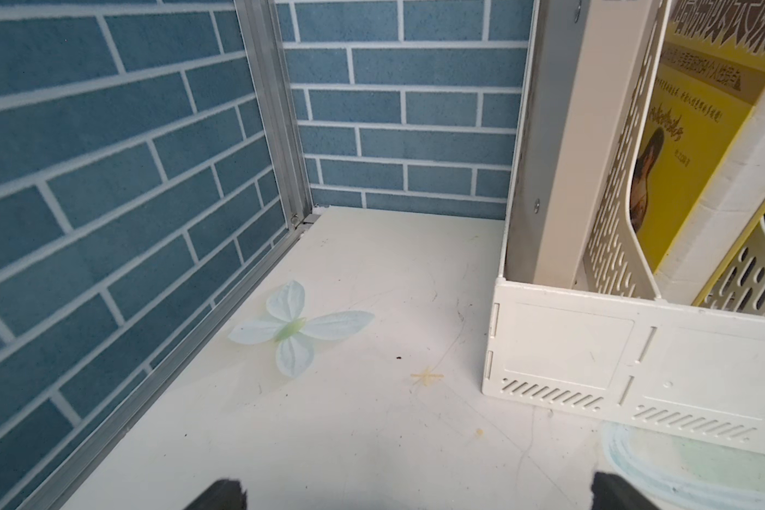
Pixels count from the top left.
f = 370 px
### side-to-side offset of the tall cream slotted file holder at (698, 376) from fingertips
It's 6.1 inches to the right.

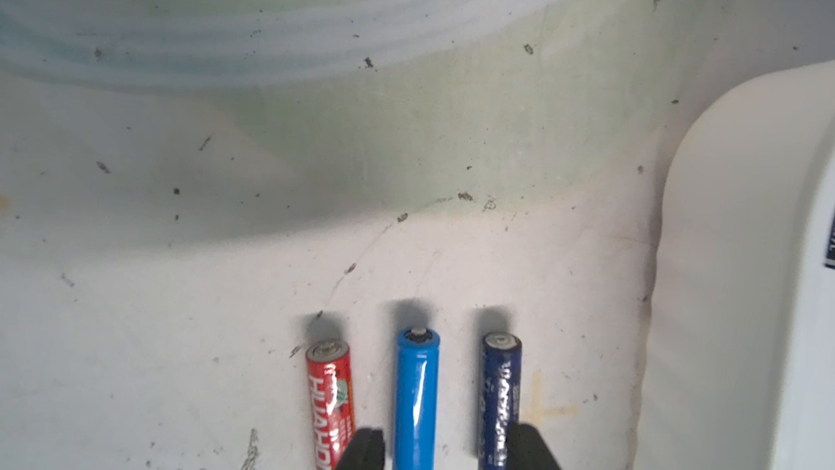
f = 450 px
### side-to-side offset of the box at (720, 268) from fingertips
It's 2.9 inches to the right.

